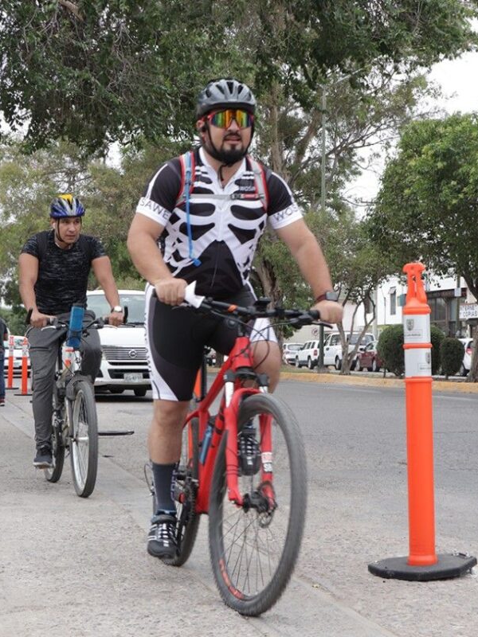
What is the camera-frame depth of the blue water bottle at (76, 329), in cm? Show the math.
Edges: (78, 305), (73, 349)
True span across the view ≈ 28.1 cm
Apparent span = sqrt((78 - 73)^2 + (349 - 305)^2) = 44 px
Focal length ≈ 1120 px
Depth = focal length * true span / apparent span = 1120 * 28.1 / 44 = 715.3 cm
